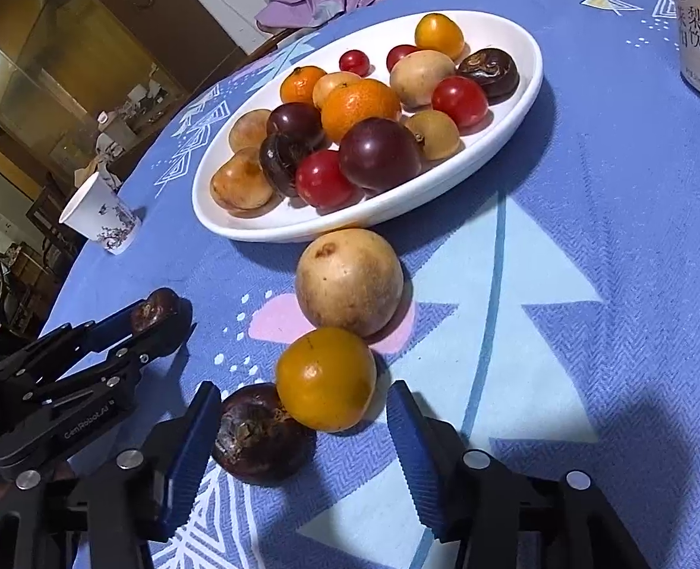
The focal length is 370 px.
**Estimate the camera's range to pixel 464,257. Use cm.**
15.4 centimetres

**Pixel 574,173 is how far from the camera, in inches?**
5.8 inches

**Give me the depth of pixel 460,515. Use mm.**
64 millimetres

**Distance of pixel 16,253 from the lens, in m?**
3.003 metres

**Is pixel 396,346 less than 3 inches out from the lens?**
no

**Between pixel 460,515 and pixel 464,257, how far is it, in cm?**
11.1 centimetres

